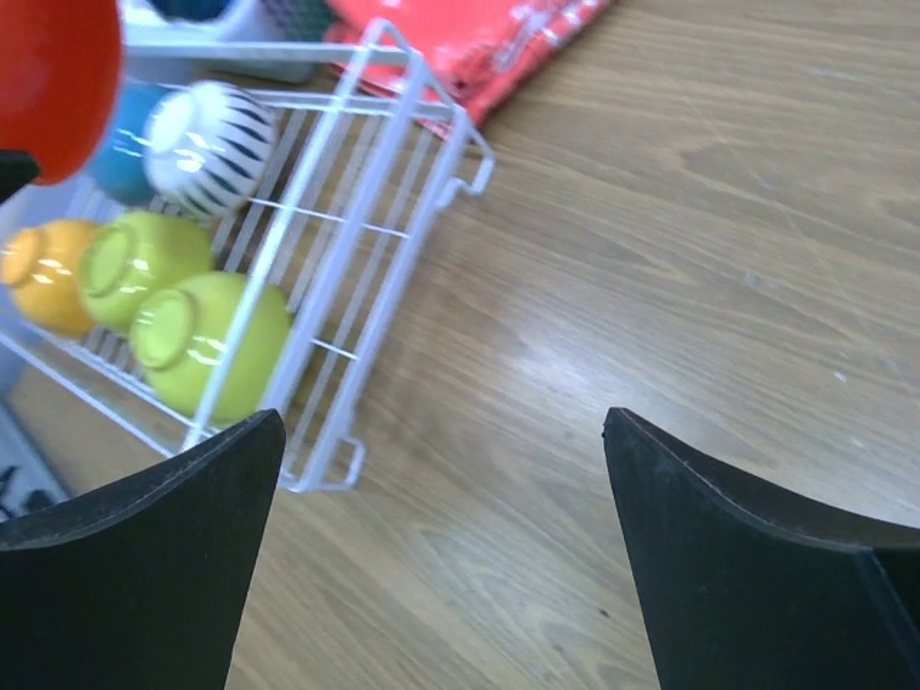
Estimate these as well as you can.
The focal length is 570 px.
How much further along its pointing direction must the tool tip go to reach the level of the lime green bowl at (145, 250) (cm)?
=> 24.0cm.
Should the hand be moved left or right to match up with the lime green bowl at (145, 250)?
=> Left.
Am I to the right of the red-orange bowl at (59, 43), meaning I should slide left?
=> Yes.
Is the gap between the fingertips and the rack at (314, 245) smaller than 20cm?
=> No.
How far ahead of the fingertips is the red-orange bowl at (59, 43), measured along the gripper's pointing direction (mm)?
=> 174mm.
